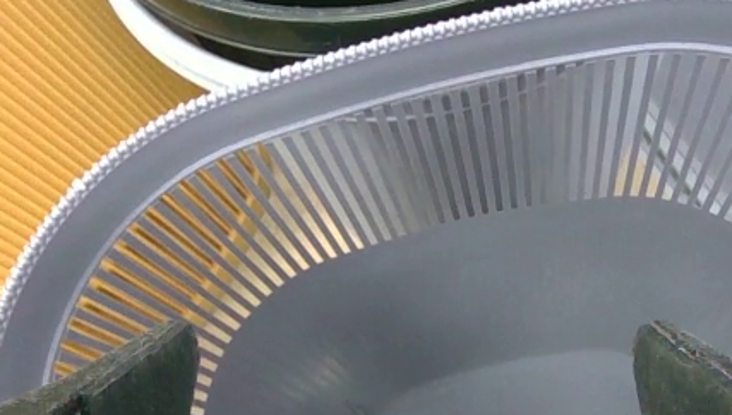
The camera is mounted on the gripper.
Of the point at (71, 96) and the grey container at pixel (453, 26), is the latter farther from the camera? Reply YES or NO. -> NO
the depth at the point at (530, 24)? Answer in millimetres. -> approximately 191 mm
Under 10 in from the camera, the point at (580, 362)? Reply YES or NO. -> NO
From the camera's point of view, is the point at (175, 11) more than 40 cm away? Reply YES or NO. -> NO
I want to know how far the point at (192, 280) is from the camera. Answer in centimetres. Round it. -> approximately 23 cm
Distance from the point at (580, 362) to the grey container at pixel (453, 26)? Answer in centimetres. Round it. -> approximately 30 cm
